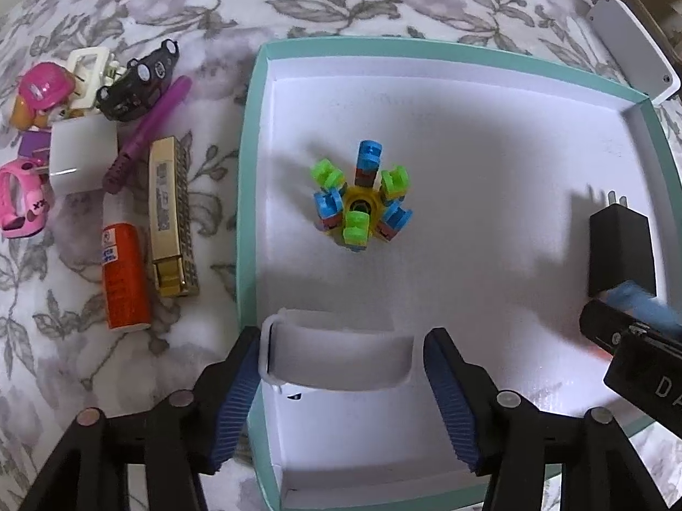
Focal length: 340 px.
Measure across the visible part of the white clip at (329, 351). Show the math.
Physical size ≈ 5.2 cm
Endpoints: (259, 345), (411, 359)
Size in the image = √((411 - 259)² + (359 - 345)²) = 153 px
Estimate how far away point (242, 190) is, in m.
0.13
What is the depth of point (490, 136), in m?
0.17
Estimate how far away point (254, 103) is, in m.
0.15
